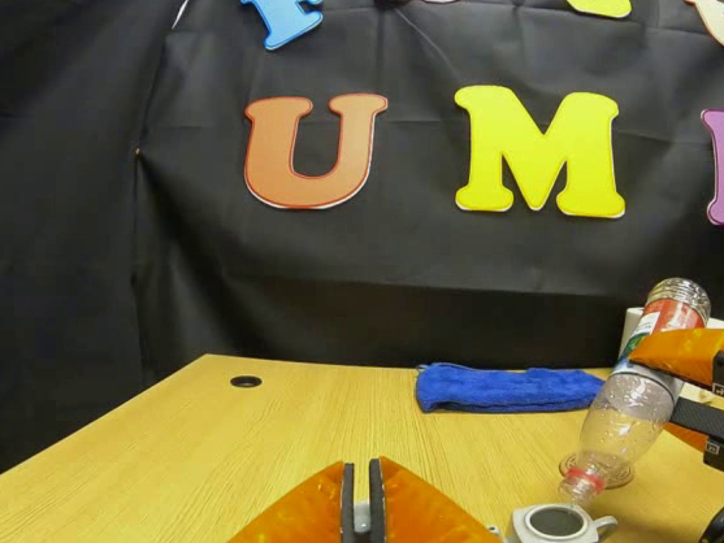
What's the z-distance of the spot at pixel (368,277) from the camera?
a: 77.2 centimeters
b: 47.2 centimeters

a

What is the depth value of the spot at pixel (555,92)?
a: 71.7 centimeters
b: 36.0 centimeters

a

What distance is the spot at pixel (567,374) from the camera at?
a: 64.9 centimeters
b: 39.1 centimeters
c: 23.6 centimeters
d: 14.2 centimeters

a

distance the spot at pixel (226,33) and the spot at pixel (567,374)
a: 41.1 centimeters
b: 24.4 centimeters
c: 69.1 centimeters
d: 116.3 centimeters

d

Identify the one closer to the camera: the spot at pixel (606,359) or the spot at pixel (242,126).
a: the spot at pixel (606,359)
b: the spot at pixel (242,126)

a

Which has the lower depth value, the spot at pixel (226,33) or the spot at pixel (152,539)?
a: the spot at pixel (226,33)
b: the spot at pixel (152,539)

b

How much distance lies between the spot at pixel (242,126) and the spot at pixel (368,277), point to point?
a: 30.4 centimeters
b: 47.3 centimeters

b

